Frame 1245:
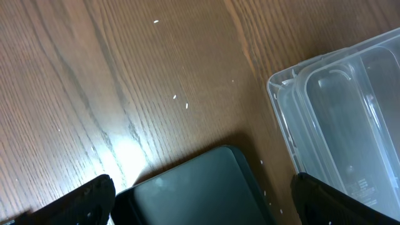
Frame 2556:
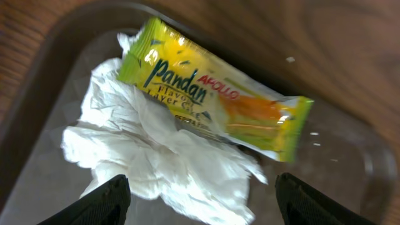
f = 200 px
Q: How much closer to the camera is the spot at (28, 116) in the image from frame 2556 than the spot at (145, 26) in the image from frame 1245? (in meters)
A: 0.170 meters
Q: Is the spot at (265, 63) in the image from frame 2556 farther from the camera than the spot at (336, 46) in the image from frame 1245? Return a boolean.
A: false
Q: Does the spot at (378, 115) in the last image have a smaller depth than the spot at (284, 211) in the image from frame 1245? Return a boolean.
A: true
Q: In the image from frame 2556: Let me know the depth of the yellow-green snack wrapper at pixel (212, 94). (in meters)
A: 0.146 meters
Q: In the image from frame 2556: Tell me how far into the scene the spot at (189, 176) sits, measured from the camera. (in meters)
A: 0.128 meters
